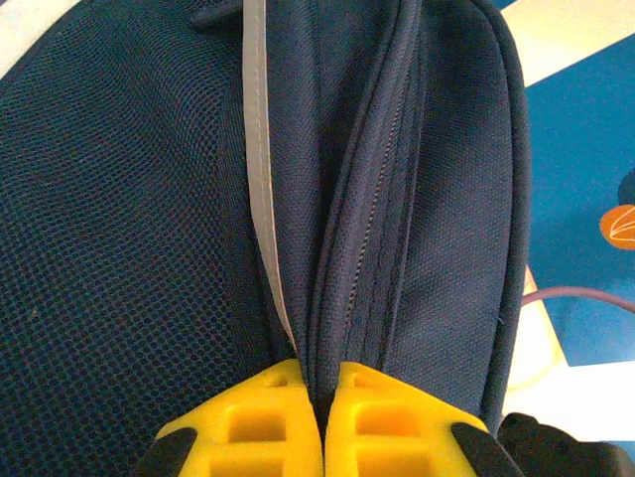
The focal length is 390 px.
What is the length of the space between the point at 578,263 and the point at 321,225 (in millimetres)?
608

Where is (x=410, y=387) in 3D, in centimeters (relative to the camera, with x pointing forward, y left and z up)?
(7.6, -1.8, -2.9)

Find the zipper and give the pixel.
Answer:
(383, 199)

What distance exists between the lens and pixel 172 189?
0.119 meters

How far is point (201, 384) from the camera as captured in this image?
9.6cm

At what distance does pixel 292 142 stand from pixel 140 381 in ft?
0.225

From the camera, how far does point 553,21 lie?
0.506 meters

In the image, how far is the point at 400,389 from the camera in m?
0.075

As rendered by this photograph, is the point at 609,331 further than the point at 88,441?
Yes

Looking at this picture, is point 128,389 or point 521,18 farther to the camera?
point 521,18

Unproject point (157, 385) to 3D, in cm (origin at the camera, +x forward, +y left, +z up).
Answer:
(9.5, 4.0, -3.6)

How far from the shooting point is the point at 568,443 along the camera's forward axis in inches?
8.21

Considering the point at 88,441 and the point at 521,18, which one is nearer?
the point at 88,441

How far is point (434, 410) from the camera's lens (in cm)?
6.8

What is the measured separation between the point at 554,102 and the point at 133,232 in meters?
0.588

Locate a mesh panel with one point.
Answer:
(99,248)

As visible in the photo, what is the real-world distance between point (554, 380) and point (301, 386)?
0.693m

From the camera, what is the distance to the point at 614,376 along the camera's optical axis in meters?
0.574

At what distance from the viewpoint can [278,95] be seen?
0.092m
